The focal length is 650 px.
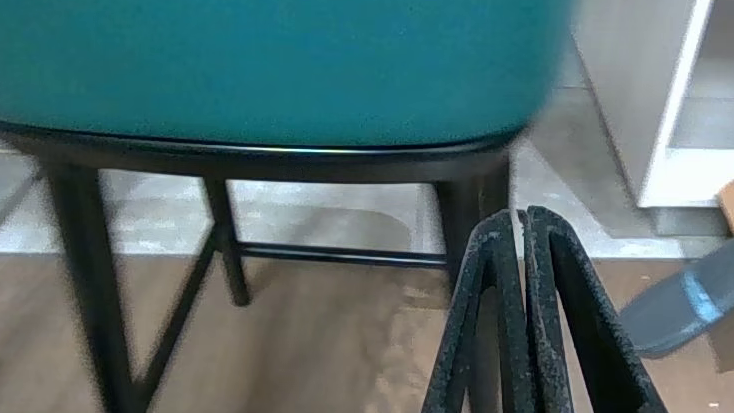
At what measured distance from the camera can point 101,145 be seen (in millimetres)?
364

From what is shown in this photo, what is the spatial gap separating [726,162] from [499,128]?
852 mm

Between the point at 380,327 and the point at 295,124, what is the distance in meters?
0.64

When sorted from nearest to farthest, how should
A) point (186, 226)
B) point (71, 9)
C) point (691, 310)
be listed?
point (71, 9), point (691, 310), point (186, 226)

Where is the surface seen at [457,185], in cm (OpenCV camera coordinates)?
(5.8, -1.3, 40.3)

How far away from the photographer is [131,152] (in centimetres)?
36.3

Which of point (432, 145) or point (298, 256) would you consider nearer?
point (432, 145)

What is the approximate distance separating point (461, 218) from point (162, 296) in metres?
0.70

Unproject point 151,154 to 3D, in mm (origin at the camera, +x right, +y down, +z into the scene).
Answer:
(-110, -26, 362)

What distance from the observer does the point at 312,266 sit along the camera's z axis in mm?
1040

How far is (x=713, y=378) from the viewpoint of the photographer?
81.2 centimetres

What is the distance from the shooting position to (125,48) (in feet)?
1.02

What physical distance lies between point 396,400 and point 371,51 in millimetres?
625

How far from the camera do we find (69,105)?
0.34 metres

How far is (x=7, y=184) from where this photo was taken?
124.1 cm

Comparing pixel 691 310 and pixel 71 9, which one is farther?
pixel 691 310

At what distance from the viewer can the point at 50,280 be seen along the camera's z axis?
105.0 cm

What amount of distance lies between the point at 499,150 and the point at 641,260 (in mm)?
741

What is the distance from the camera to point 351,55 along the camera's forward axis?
297mm

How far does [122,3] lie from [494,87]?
0.17 m

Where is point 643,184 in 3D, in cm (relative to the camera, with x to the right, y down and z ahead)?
(42.6, -3.5, 94.6)

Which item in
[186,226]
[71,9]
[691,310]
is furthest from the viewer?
[186,226]

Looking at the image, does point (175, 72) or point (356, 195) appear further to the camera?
point (356, 195)
